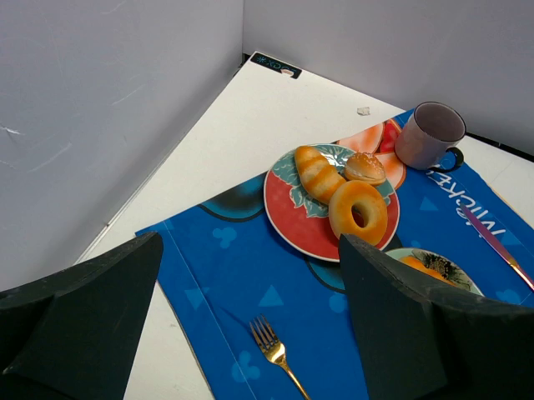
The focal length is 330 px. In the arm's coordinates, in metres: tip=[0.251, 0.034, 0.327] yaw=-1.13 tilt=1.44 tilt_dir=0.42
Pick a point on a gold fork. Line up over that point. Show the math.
Gold fork: at (273, 349)
Where the gripper would land: (223, 344)
Error right in the picture ≈ 0.064 m
Error up in the picture ≈ -0.006 m
Picture right, in the arm's axes = (cos(yaw), sin(yaw)) = (cos(-1.13), sin(-1.13)) = (0.427, -0.904)
Picture up, in the arm's axes = (-sin(yaw), cos(yaw)) = (0.904, 0.427)
Move = error right * picture right + error up * picture up = 0.064 * (0.427, -0.904) + (-0.006) * (0.904, 0.427) = (0.022, -0.060) m
Target = tip + move = (0.251, 0.034) + (0.022, -0.060) = (0.273, -0.026) m
Length of the move = sqrt(0.022^2 + (-0.060)^2) = 0.064 m
Lined up to begin with (within 0.02 m)? 0.064 >= 0.02, so no
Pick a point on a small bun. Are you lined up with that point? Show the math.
Small bun: at (364, 167)
Where the gripper would land: (223, 344)
Error right in the picture ≈ 0.191 m
Error up in the picture ≈ 0.241 m
Picture right, in the arm's axes = (cos(yaw), sin(yaw)) = (cos(-1.13), sin(-1.13)) = (0.427, -0.904)
Picture up, in the arm's axes = (-sin(yaw), cos(yaw)) = (0.904, 0.427)
Move = error right * picture right + error up * picture up = 0.191 * (0.427, -0.904) + 0.241 * (0.904, 0.427) = (0.299, -0.070) m
Target = tip + move = (0.251, 0.034) + (0.299, -0.070) = (0.550, -0.036) m
Length of the move = sqrt(0.299^2 + (-0.070)^2) = 0.307 m
Lined up (within 0.02 m)? 0.307 >= 0.02, so no
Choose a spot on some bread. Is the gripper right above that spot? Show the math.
Bread: at (321, 179)
Where the gripper would land: (223, 344)
Error right in the picture ≈ 0.132 m
Error up in the picture ≈ 0.230 m
Picture right, in the arm's axes = (cos(yaw), sin(yaw)) = (cos(-1.13), sin(-1.13)) = (0.427, -0.904)
Picture up, in the arm's axes = (-sin(yaw), cos(yaw)) = (0.904, 0.427)
Move = error right * picture right + error up * picture up = 0.132 * (0.427, -0.904) + 0.230 * (0.904, 0.427) = (0.264, -0.021) m
Target = tip + move = (0.251, 0.034) + (0.264, -0.021) = (0.515, 0.013) m
Length of the move = sqrt(0.264^2 + (-0.021)^2) = 0.265 m
Lined up (within 0.02 m)? 0.265 >= 0.02, so no
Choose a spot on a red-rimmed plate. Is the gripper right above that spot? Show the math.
Red-rimmed plate: at (295, 214)
Where the gripper would land: (223, 344)
Error right in the picture ≈ 0.099 m
Error up in the picture ≈ 0.188 m
Picture right, in the arm's axes = (cos(yaw), sin(yaw)) = (cos(-1.13), sin(-1.13)) = (0.427, -0.904)
Picture up, in the arm's axes = (-sin(yaw), cos(yaw)) = (0.904, 0.427)
Move = error right * picture right + error up * picture up = 0.099 * (0.427, -0.904) + 0.188 * (0.904, 0.427) = (0.212, -0.009) m
Target = tip + move = (0.251, 0.034) + (0.212, -0.009) = (0.463, 0.025) m
Length of the move = sqrt(0.212^2 + (-0.009)^2) = 0.212 m
Lined up (within 0.02 m)? 0.212 >= 0.02, so no
